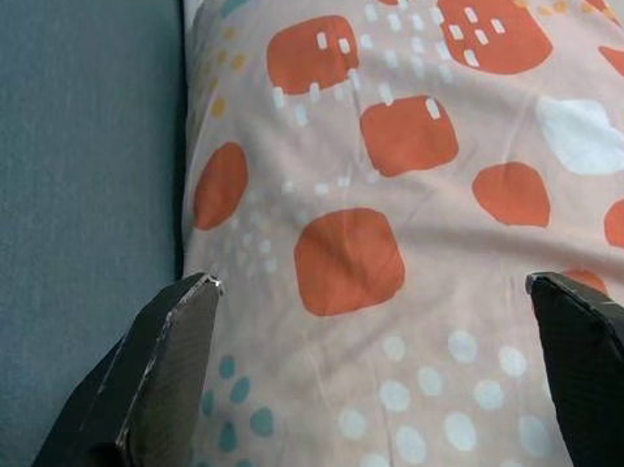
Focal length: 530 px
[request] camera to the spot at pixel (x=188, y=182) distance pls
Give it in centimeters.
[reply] The camera sees the spot at pixel (x=188, y=182) at a depth of 36.9 centimeters.
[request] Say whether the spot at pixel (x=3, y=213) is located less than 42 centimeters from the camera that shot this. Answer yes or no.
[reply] Yes
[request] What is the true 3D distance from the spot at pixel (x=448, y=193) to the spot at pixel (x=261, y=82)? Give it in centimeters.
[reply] Taking depth into account, the spot at pixel (x=448, y=193) and the spot at pixel (x=261, y=82) are 14.9 centimeters apart.
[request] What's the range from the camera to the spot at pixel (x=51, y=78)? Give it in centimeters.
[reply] The depth of the spot at pixel (x=51, y=78) is 24.5 centimeters.
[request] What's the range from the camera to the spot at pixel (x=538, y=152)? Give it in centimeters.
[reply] From the lens, the spot at pixel (x=538, y=152) is about 28.3 centimeters away.
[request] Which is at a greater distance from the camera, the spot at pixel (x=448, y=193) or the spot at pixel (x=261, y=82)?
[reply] From the camera's viewpoint, the farther of the spot at pixel (x=448, y=193) and the spot at pixel (x=261, y=82) is the spot at pixel (x=261, y=82).
